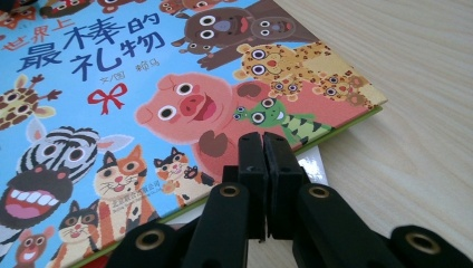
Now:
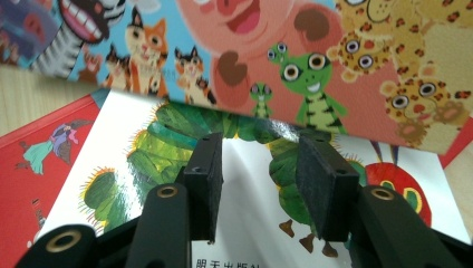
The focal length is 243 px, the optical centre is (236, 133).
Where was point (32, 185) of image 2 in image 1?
out of view
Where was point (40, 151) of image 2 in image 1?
out of view
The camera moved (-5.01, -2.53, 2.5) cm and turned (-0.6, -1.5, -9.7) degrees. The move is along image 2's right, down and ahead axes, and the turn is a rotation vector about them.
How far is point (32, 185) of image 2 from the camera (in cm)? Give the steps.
In image 1: out of view, so can't triangulate
Depth by eye: about 13.3 cm
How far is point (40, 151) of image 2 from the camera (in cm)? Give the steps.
In image 1: out of view, so can't triangulate
Depth by eye: about 14.5 cm
